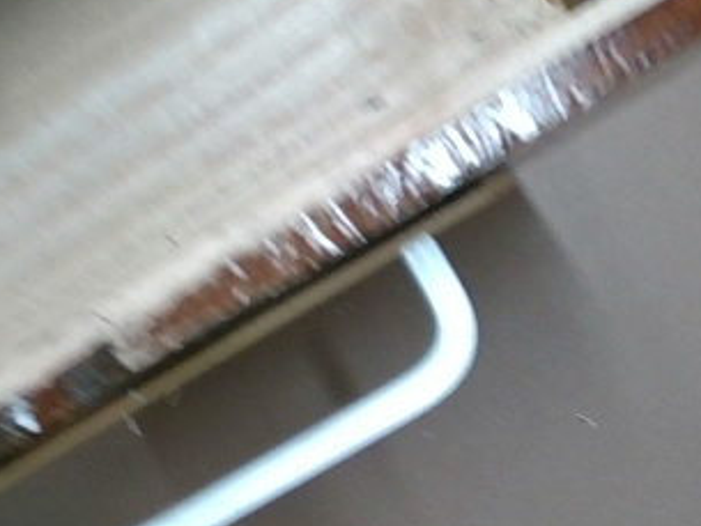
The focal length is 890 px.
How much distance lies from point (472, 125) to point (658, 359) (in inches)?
8.86

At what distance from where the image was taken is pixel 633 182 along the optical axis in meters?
0.342

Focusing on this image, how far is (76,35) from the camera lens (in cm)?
22.2

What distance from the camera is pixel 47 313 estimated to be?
21.9cm

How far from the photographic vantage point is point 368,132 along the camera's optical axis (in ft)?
0.730

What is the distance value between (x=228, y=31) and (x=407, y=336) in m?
0.151

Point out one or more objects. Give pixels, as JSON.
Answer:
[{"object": "white bar handle", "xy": [387, 398]}]

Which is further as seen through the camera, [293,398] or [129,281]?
[293,398]

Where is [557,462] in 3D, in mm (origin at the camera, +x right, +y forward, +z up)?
(72, 331, -71)

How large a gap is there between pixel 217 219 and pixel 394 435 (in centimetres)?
14.2

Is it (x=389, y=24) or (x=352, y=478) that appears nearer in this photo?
(x=389, y=24)

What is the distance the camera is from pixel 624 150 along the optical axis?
0.343 metres

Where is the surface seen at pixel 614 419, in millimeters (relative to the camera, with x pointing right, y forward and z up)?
(92, 333, -56)

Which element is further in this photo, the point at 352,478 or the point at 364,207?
the point at 352,478

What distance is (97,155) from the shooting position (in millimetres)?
222

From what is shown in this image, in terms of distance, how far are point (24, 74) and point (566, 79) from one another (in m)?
0.145

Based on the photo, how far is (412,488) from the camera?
0.330 metres

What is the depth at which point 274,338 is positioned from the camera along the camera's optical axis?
0.337 m
